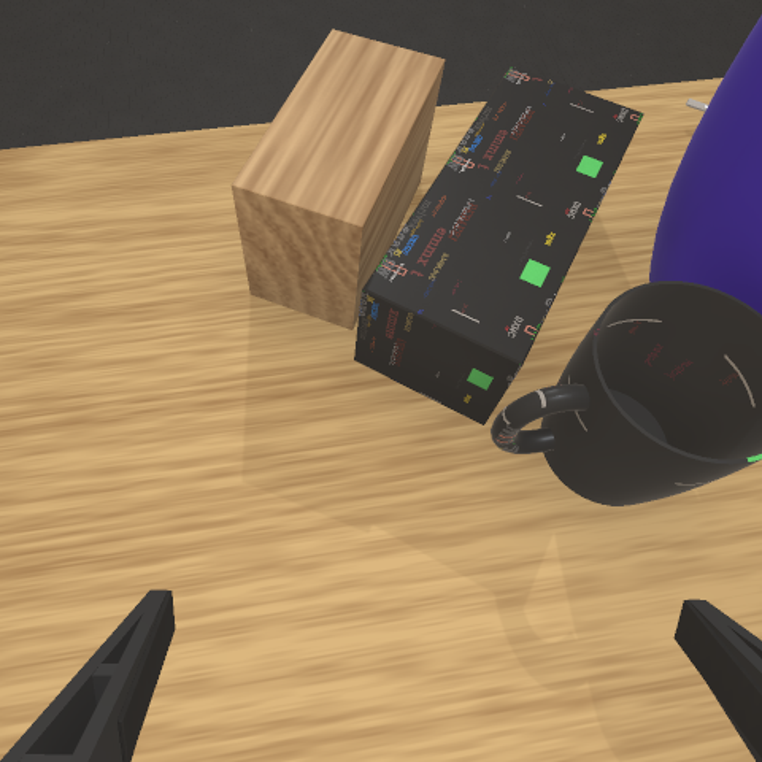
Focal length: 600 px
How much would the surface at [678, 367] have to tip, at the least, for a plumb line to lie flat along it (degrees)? 6
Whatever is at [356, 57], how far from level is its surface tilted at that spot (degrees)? 0
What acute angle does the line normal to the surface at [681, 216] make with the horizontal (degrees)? 10
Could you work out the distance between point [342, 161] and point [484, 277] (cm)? 7.6
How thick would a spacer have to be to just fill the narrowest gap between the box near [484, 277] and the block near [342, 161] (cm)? 0.9
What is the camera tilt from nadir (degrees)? 27
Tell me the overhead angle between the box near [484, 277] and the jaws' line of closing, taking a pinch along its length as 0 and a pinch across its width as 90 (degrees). 61
